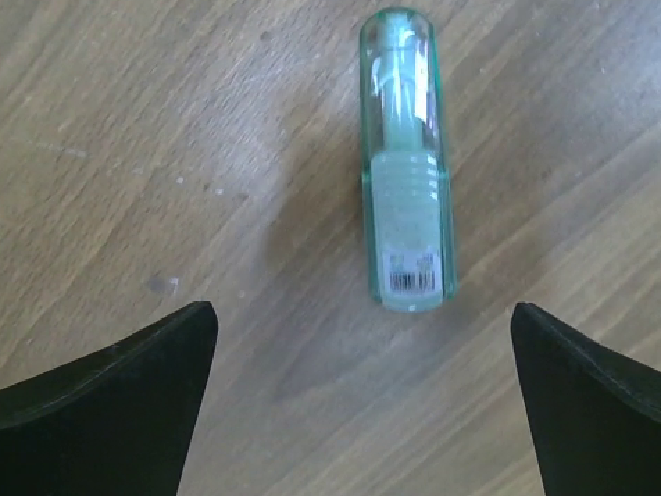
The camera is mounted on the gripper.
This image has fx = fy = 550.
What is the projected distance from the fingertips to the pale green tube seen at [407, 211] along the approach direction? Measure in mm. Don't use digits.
Twenty-six millimetres
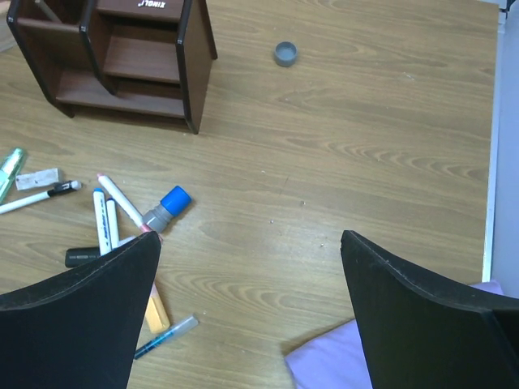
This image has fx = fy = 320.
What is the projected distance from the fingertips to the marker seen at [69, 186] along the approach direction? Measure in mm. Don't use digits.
One hundred ninety-three millimetres
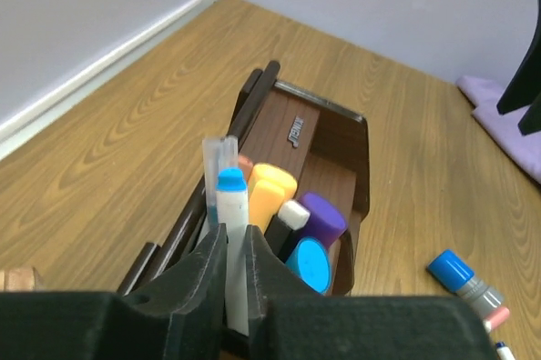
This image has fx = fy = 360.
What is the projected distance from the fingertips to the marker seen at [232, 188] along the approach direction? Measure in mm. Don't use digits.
Nine millimetres
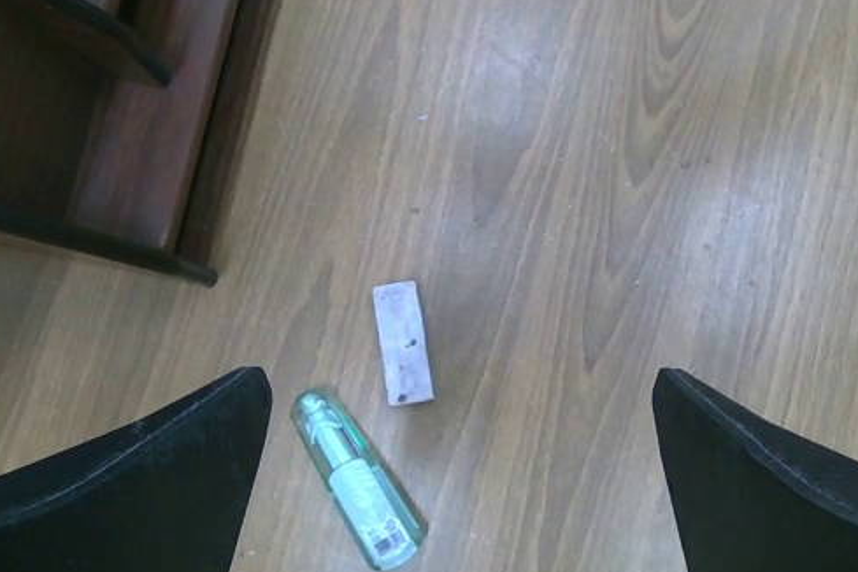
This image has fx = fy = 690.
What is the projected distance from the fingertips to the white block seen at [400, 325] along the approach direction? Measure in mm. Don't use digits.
One hundred eight millimetres
